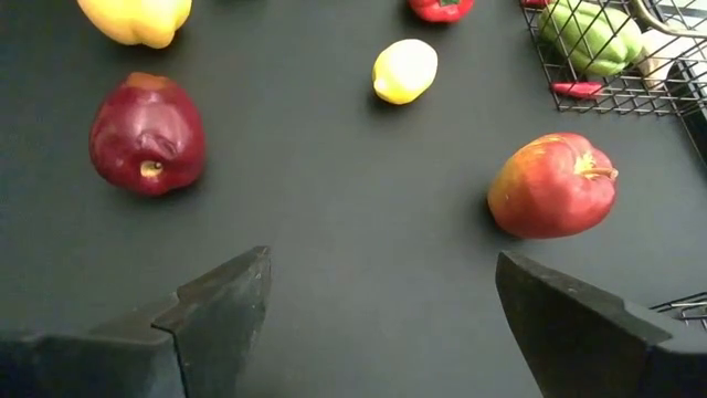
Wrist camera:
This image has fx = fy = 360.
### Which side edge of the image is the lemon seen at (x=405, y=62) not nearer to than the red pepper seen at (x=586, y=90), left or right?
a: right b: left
a

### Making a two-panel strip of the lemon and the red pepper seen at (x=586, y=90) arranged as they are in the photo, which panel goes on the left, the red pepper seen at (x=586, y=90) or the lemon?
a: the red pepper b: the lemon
b

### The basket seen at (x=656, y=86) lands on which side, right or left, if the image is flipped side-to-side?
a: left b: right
a

